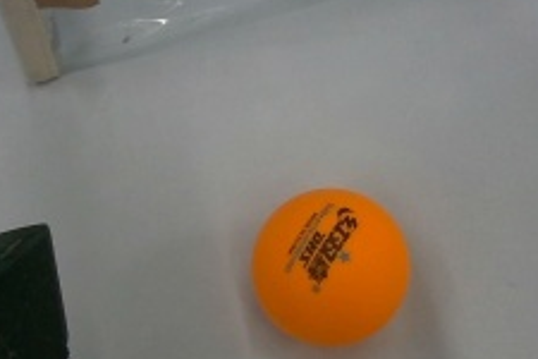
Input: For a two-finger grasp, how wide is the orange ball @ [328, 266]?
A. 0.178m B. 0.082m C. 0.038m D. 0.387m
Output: C. 0.038m
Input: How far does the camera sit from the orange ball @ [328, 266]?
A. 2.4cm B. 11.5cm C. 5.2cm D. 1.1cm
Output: B. 11.5cm
